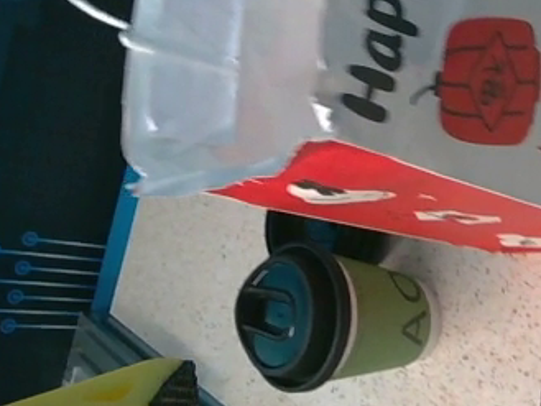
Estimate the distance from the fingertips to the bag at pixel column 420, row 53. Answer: roughly 122 mm
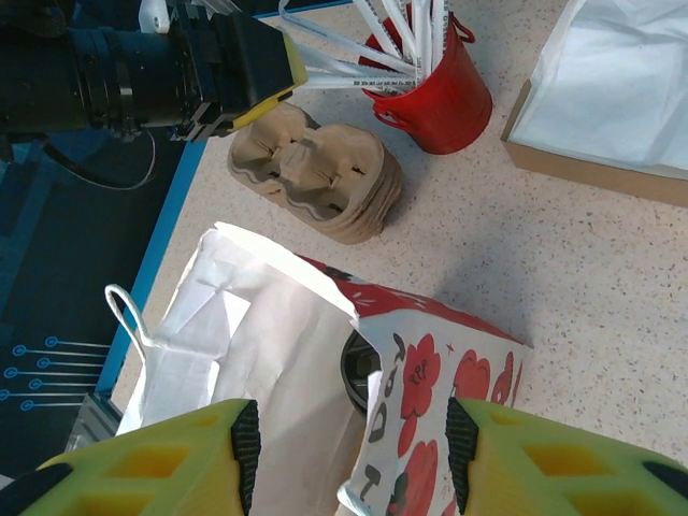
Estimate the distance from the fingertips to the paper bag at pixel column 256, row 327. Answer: roughly 184 mm
